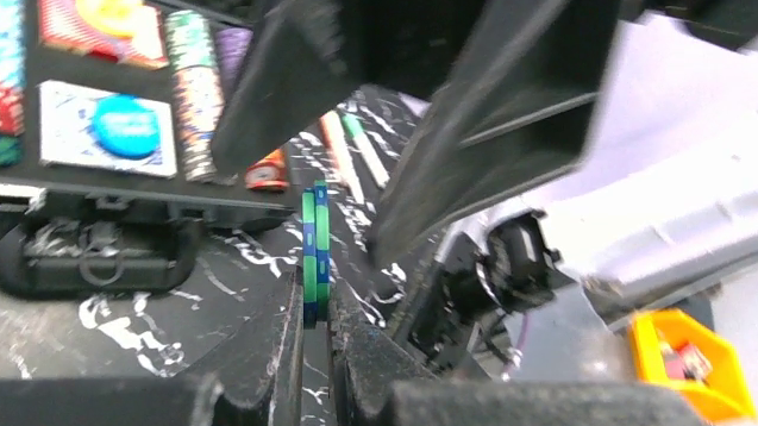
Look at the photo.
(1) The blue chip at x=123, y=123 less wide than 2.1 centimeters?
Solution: No.
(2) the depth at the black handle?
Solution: 34 centimeters, roughly.
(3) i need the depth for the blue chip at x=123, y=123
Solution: I'd estimate 36 centimeters.
